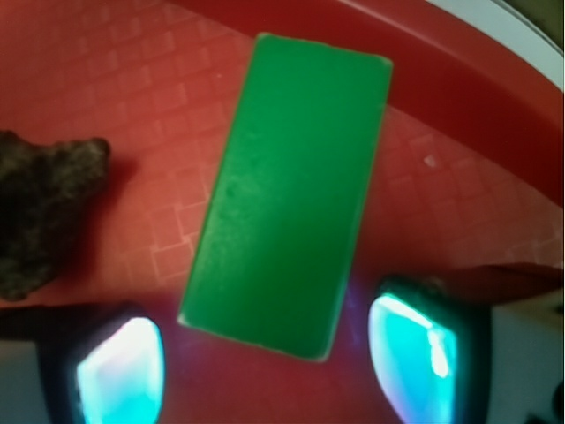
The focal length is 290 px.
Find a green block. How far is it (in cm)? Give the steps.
Location: (271, 265)
Endpoints: (251, 343), (331, 47)
Size in pixels = sqrt((331 - 251)**2 + (343 - 47)**2) = 307 px
True size ~ 6.0 cm
Distance from the camera = focal length * true size / size in pixels = 290 * 6.0 / 307 = 5.7 cm
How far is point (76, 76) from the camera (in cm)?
7.7
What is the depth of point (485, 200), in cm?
7.0
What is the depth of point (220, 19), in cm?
7.6
